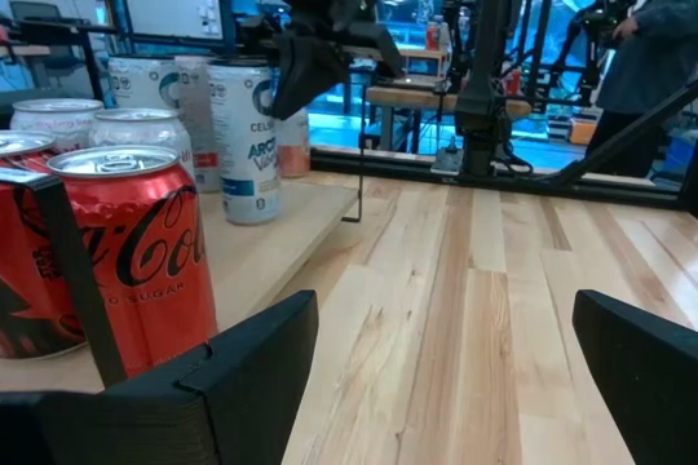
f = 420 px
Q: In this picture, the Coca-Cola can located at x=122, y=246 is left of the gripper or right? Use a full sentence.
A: The side of the gripper that the Coca-Cola can located at x=122, y=246 is on is the left.
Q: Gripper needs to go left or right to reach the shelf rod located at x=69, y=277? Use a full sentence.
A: From the hand's current position, the shelf rod located at x=69, y=277 is to the left.
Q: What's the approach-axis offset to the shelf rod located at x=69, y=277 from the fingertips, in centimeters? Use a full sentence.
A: The approach-axis offset between the TCP and the shelf rod located at x=69, y=277 is 5.7 centimetres.
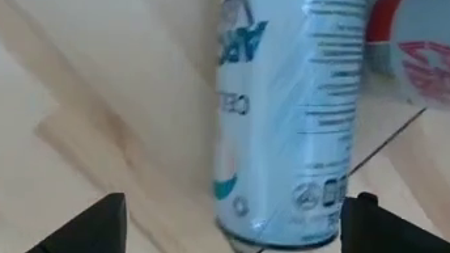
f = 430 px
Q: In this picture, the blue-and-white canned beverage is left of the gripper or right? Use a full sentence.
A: The side of the gripper that the blue-and-white canned beverage is on is the right.
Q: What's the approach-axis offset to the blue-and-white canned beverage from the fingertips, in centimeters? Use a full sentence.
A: The approach-axis offset between the TCP and the blue-and-white canned beverage is 5.0 centimetres.
